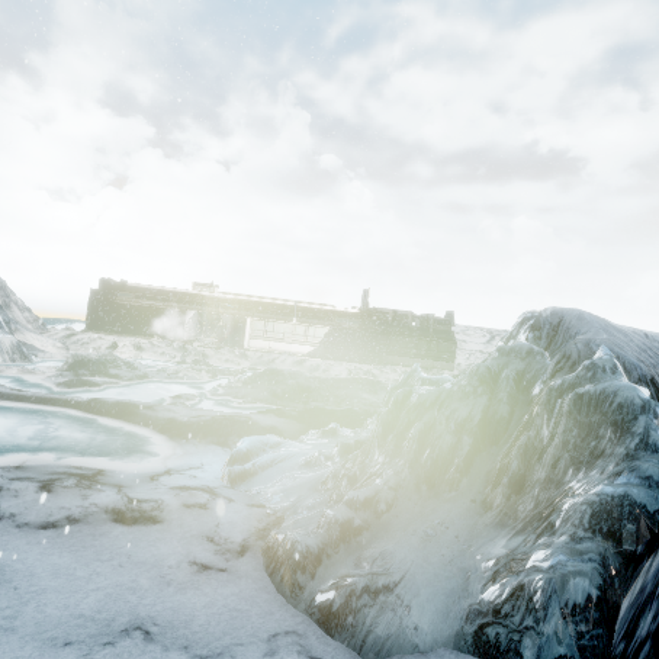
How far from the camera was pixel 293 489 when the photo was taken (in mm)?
10476

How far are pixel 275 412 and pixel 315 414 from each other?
1.68 metres

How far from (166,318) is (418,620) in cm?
3681

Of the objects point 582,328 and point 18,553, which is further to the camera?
point 582,328

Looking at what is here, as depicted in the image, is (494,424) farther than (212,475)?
No

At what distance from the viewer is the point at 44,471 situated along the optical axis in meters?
10.4

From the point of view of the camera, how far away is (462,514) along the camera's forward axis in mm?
7301

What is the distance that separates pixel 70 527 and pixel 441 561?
6365mm

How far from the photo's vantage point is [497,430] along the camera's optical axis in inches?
325

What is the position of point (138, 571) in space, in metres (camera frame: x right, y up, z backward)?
(-3.07, -3.87, -7.19)

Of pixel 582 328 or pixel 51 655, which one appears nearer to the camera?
pixel 51 655

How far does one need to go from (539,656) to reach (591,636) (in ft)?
1.85

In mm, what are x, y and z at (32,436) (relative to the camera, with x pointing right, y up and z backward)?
(-9475, -3421, -13912)

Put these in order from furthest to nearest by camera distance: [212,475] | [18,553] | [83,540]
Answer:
1. [212,475]
2. [83,540]
3. [18,553]

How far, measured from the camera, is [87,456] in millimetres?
12605

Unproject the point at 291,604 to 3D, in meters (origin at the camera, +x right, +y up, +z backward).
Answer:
(-0.62, -4.17, -7.06)

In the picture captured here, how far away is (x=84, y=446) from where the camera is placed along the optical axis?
1358 cm

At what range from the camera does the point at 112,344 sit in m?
33.4

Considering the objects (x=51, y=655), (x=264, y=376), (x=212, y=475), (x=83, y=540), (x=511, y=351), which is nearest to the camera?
(x=51, y=655)

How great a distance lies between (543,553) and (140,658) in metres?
4.90

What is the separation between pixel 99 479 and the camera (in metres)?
10.2

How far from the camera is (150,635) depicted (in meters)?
5.85

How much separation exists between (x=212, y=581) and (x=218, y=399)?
15.7 metres
